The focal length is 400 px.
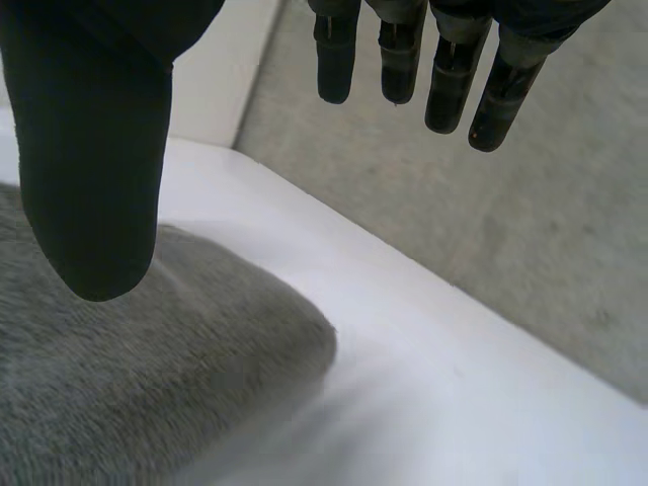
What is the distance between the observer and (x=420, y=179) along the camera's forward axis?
0.677m

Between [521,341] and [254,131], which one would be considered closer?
[521,341]

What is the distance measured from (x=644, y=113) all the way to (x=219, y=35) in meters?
0.705

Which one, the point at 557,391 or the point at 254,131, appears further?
the point at 254,131

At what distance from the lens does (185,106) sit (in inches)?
31.44

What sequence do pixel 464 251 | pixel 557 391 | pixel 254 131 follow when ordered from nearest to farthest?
1. pixel 557 391
2. pixel 464 251
3. pixel 254 131

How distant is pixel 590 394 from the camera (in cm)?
48.5

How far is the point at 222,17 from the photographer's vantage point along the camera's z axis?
75.6 cm

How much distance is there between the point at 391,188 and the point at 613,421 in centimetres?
44.6

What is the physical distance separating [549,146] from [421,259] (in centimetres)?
25.4

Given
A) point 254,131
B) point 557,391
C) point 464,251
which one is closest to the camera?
point 557,391

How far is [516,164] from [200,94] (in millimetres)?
606

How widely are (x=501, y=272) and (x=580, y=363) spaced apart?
0.159m

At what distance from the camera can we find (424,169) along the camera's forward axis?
2.201ft

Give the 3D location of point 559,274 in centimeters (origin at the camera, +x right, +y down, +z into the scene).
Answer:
(33.7, 5.0, 55.9)

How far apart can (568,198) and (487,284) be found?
166mm

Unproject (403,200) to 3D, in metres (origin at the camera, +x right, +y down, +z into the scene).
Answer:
(0.145, -0.067, 0.696)

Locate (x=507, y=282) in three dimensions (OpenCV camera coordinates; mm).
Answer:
(283, 65, 600)

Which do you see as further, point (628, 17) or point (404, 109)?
point (404, 109)

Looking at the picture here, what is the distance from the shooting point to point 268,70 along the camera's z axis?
872 millimetres

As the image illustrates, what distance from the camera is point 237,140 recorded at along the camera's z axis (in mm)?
927

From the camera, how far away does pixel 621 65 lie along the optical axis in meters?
0.508

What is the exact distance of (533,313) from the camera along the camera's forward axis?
0.580 m
